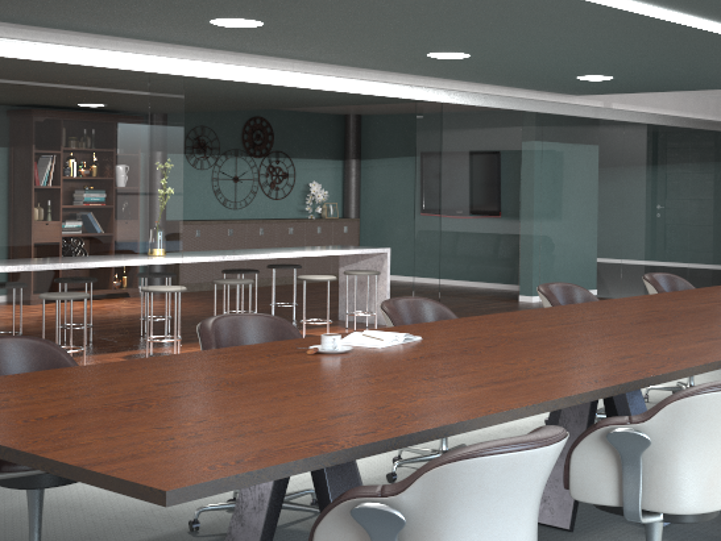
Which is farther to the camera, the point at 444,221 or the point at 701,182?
the point at 701,182

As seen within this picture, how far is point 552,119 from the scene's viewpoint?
9437 millimetres

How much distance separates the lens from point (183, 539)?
4.29m

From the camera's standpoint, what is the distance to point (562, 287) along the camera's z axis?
6.18m

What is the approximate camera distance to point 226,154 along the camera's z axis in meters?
14.5

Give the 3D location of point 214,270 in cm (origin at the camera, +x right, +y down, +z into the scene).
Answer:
(-171, -1, 1401)

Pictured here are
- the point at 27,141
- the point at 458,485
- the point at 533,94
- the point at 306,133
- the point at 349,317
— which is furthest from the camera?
the point at 306,133

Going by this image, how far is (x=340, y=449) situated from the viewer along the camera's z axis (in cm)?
251

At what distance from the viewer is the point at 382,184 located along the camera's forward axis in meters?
15.8

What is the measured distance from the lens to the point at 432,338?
14.1ft

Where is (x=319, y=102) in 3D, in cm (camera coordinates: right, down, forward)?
(-38, -157, 1085)

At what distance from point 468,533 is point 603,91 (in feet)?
23.2

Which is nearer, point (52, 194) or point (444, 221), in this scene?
point (52, 194)

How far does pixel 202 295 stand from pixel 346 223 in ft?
9.27

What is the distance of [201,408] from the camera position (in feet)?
9.75

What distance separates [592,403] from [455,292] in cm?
427

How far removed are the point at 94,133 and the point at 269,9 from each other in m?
1.63

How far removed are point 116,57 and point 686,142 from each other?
6497 mm

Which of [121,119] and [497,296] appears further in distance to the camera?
[497,296]

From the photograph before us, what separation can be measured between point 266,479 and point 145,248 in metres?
4.43

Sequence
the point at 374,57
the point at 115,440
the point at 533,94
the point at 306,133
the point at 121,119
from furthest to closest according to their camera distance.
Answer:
the point at 306,133 → the point at 533,94 → the point at 374,57 → the point at 121,119 → the point at 115,440

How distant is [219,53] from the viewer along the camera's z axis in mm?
6806

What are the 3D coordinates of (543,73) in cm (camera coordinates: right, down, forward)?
(121, -131, 764)
